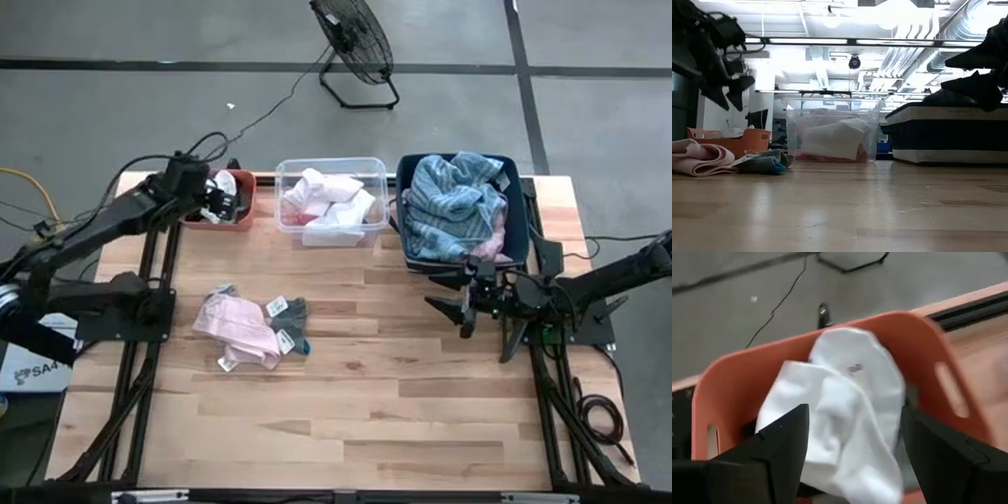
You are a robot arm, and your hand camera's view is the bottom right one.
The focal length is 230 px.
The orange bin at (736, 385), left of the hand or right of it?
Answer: left
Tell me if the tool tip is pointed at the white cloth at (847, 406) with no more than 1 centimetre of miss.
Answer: no
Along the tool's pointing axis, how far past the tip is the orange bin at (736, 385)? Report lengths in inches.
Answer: approx. 3.5 inches
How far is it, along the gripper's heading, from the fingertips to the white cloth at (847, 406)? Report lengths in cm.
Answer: approx. 5.6 centimetres
